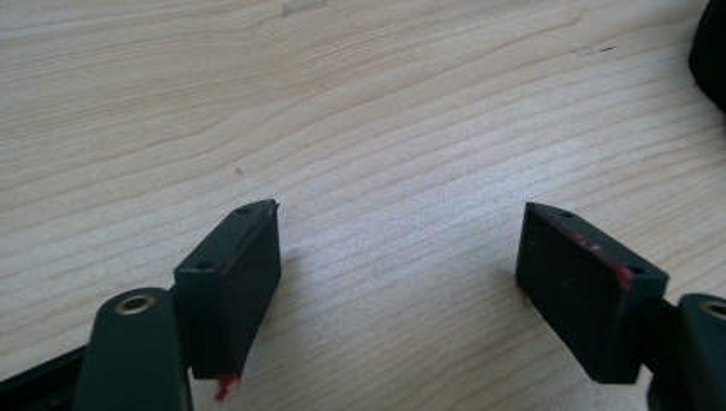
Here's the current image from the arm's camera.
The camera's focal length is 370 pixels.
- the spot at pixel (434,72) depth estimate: 199 mm
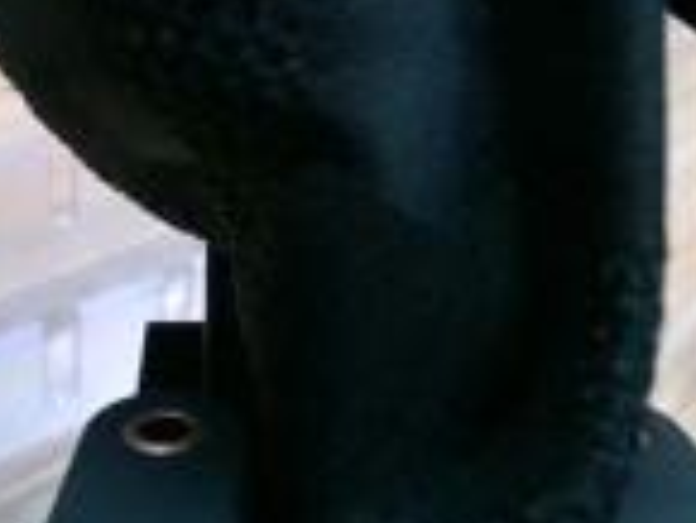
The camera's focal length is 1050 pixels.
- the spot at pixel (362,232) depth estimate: 67 mm
